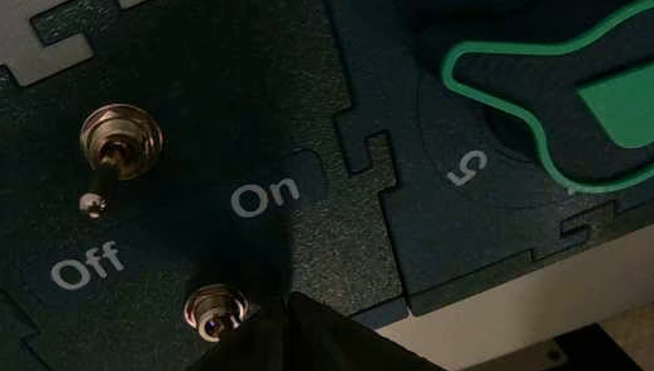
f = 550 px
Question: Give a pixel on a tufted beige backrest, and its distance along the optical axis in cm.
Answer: Tufted beige backrest not found

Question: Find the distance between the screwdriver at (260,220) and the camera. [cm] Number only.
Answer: Not in this picture

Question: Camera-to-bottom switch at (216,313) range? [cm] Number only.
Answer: 13.7

